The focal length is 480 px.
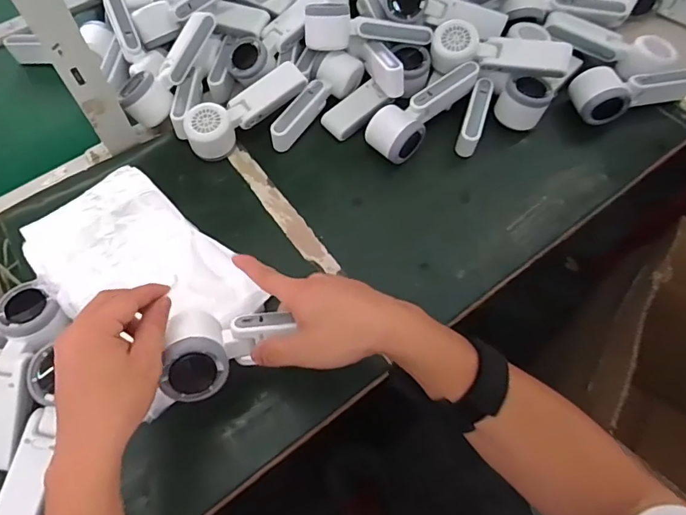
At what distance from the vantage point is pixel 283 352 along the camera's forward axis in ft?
1.305

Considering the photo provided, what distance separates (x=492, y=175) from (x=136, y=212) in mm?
429

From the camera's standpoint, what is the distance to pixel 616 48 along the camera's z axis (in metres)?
0.657

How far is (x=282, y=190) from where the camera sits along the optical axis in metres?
0.587

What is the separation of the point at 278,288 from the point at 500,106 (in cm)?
40.7

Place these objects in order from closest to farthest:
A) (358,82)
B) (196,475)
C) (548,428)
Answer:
(548,428) < (196,475) < (358,82)

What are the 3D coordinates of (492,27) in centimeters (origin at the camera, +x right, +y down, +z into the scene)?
(20.0, -31.2, 63.0)

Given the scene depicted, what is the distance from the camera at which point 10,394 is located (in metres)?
0.435

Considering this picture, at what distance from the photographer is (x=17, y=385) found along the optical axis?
17.08 inches

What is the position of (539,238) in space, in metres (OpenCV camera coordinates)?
(0.224, -0.027, 0.577)

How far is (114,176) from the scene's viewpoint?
0.516 metres

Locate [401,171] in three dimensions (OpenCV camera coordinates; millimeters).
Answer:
(72, -112, 610)

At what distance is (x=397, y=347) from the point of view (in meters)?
0.378

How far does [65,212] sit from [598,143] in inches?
25.53

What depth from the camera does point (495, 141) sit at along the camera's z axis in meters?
0.631

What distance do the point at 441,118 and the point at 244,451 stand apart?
466mm

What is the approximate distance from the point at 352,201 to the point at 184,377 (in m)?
0.290

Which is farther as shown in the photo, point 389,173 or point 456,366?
point 389,173

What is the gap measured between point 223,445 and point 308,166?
33.1 cm

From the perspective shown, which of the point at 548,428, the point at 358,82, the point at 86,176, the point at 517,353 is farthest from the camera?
the point at 517,353

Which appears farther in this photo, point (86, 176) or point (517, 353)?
point (517, 353)

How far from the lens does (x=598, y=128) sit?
643 millimetres

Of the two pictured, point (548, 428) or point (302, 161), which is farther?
point (302, 161)
